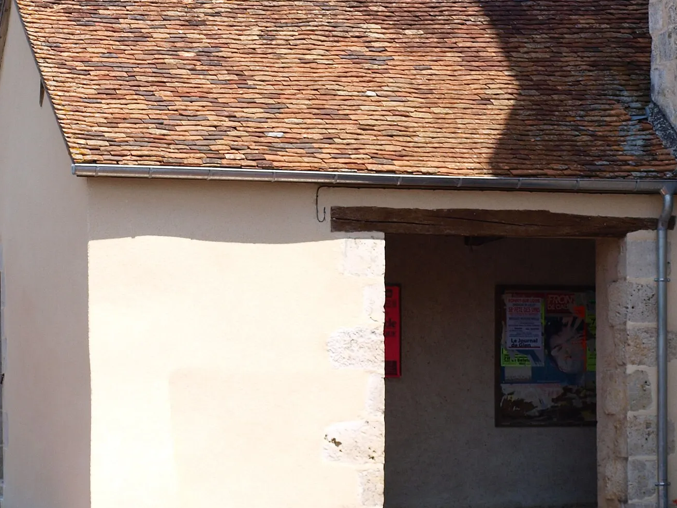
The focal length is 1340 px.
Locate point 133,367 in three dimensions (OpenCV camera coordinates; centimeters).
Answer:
(-132, 73, 866)

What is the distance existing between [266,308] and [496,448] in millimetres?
3382

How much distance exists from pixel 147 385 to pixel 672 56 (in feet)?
14.8

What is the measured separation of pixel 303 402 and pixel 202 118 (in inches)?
80.3

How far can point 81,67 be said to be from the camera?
374 inches

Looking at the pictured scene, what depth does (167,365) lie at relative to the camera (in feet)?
28.6

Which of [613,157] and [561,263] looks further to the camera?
[561,263]

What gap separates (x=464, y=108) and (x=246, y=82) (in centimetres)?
158

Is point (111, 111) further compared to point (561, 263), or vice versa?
point (561, 263)

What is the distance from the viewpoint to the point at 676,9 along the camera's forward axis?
9.83 m

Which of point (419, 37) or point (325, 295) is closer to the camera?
point (325, 295)

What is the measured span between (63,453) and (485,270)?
158 inches

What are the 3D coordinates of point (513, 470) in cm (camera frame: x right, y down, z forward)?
(150, 185, 1139)

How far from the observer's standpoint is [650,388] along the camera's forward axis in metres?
9.35

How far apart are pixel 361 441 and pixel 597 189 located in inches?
92.6

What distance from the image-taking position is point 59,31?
993 centimetres

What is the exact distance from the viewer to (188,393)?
872 centimetres

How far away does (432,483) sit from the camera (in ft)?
37.1

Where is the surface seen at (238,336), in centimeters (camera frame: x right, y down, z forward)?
(-65, 54, 883)

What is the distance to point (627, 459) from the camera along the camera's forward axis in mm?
9277

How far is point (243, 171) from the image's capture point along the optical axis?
8.62 m
